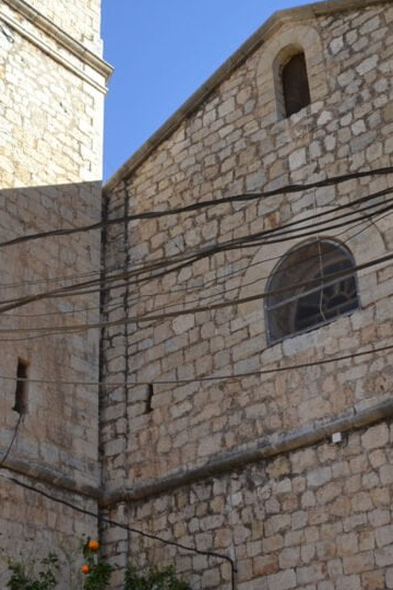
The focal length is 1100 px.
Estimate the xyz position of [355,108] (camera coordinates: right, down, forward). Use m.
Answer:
(1.44, -1.68, 10.07)

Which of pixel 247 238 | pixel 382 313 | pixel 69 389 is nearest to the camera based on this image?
pixel 247 238

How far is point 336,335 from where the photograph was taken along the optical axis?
30.1ft

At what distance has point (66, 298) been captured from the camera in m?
11.0

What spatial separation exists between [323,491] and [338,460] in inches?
10.6

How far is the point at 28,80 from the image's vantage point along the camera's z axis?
1197 cm

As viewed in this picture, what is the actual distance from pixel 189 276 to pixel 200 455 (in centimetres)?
187

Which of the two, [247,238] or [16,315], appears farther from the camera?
[16,315]

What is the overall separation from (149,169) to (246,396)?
3.33 metres

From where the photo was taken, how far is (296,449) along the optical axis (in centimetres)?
898

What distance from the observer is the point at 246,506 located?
9.12 metres

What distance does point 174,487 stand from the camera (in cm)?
977

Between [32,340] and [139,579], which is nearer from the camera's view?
[139,579]

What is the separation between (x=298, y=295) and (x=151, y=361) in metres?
1.74

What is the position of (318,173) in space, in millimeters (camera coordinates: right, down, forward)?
(1106, -1103, 10081)

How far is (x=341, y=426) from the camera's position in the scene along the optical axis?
8.69 meters

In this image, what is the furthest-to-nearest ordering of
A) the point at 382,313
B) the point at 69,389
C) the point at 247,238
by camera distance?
the point at 69,389
the point at 382,313
the point at 247,238

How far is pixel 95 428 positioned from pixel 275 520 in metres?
2.46

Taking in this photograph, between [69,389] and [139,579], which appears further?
[69,389]

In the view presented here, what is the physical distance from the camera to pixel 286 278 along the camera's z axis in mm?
10028

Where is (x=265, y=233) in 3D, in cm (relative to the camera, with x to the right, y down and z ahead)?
(47, -41, 747)

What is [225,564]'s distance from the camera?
29.7 ft

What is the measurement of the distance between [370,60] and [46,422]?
4.45m
